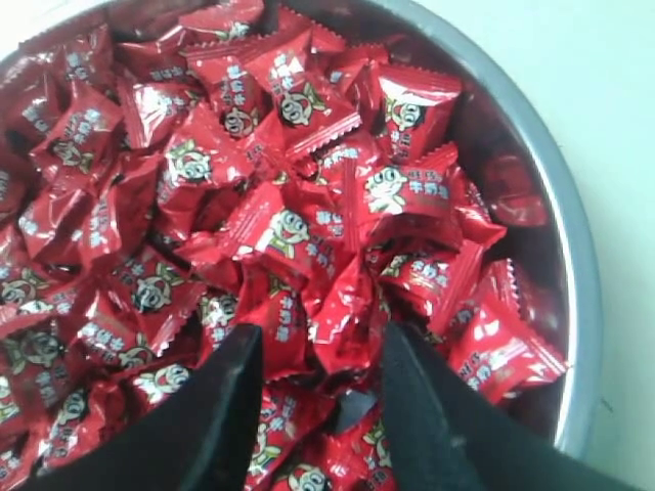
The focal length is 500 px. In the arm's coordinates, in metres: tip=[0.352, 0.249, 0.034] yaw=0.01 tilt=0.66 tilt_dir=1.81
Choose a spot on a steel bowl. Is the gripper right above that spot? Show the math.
Steel bowl: at (496, 128)
Going straight down, the gripper lands at: (332, 358)
Offset right in the picture ~ 0.049 m
Offset up in the picture ~ 0.071 m
Picture right, in the arm's axes = (cos(yaw), sin(yaw)) = (cos(0.01), sin(0.01)) = (1.000, 0.010)
Picture up, in the arm's axes = (-sin(yaw), cos(yaw)) = (-0.010, 1.000)
Move = offset right * picture right + offset up * picture up = 0.049 * (1.000, 0.010) + 0.071 * (-0.010, 1.000) = (0.048, 0.071) m
Target = tip + move = (0.352, 0.249) + (0.048, 0.071) = (0.400, 0.320) m
Length of the move = sqrt(0.048**2 + 0.071**2) = 0.086 m
Lined up (within 0.02 m)? 0.086 >= 0.02, so no
